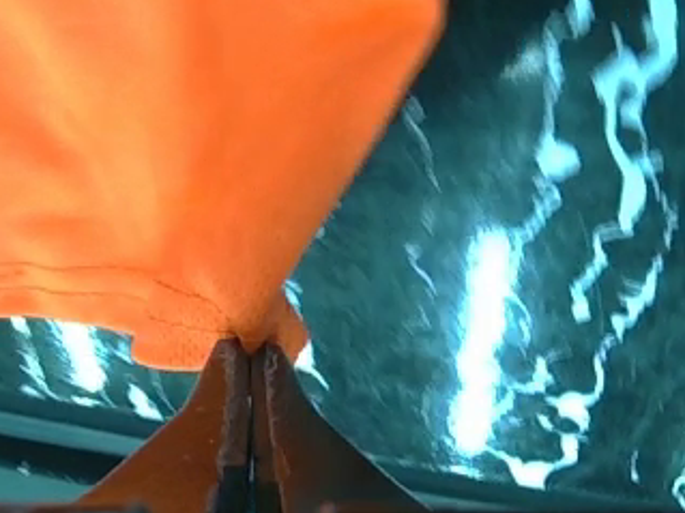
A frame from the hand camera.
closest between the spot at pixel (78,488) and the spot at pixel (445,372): the spot at pixel (445,372)
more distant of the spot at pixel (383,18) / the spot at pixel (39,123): the spot at pixel (39,123)
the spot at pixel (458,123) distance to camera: 0.155 m
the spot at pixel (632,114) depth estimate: 0.148 m
